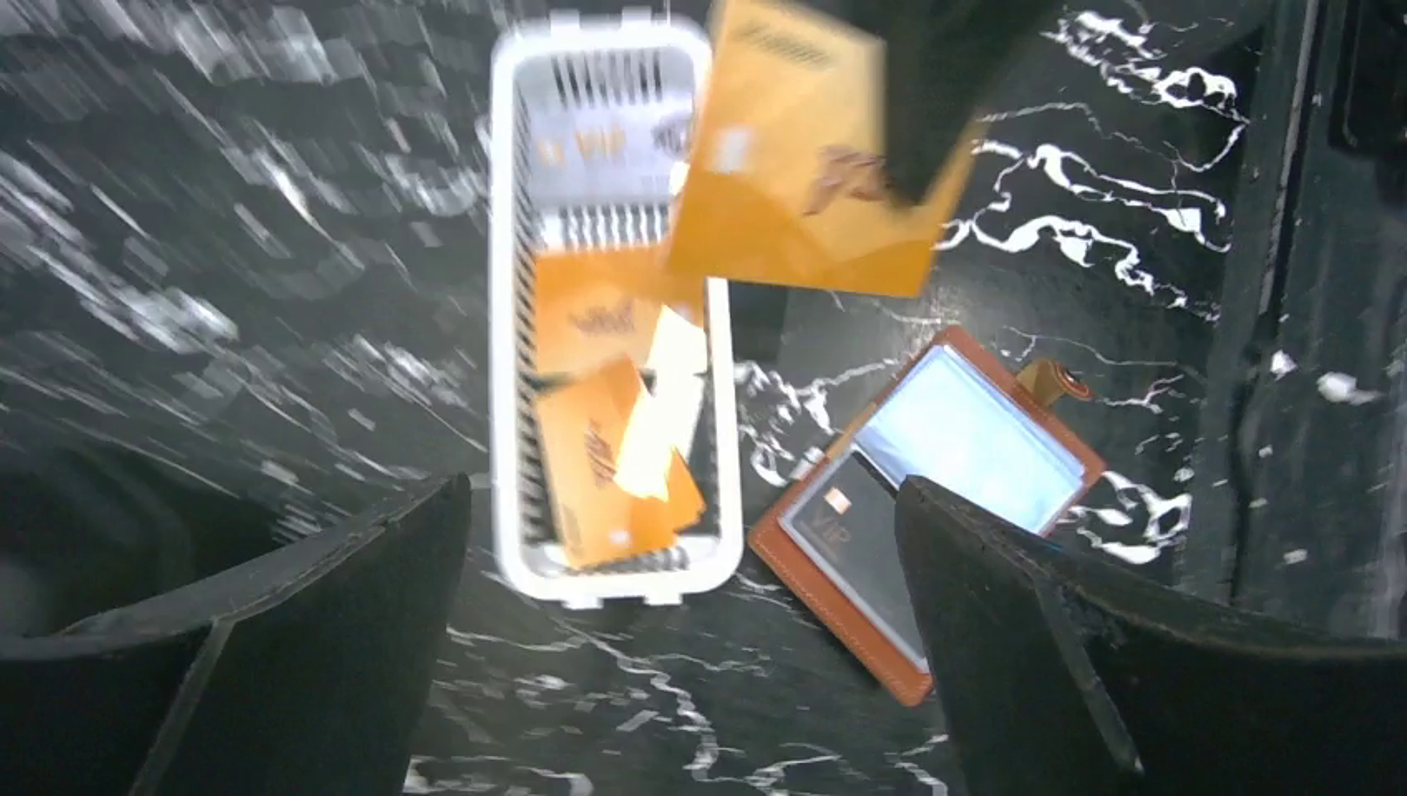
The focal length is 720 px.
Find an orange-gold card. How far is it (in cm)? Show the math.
Position in the image: (628, 498)
Edge pixels: (563, 387), (646, 553)
Apparent span = sqrt((646 - 563)^2 + (553 - 387)^2) = 186 px
Physical span: about 7.8 cm
Depth = focal length * physical span / apparent span = 720 * 7.8 / 186 = 30.2 cm
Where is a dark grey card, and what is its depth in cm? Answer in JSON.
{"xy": [837, 521], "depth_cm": 30.5}
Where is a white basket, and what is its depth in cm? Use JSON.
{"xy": [623, 67], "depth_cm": 31.4}
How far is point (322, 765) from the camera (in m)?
0.091
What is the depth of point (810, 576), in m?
0.290
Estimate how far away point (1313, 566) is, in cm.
34.9
